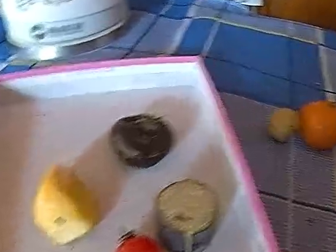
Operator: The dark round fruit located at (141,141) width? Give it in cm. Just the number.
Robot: 4.4
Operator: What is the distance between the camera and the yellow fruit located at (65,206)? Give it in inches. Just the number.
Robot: 7.9
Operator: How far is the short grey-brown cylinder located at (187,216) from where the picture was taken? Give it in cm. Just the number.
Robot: 19.7
